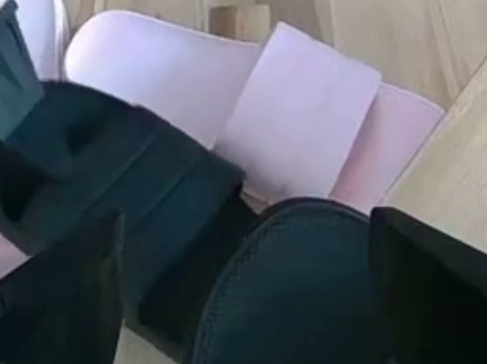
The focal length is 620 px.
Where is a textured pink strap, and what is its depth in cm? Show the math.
Position in the image: (288, 135)
Opposite edges: (259, 196), (334, 49)
Apparent size = sqrt((334 - 259)^2 + (196 - 49)^2) = 165 px
Actual size: about 9.7 cm
Depth = focal length * actual size / apparent size = 620 * 9.7 / 165 = 36.4 cm
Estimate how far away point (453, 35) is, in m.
0.422
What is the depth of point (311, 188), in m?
0.340
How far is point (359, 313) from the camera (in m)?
0.193
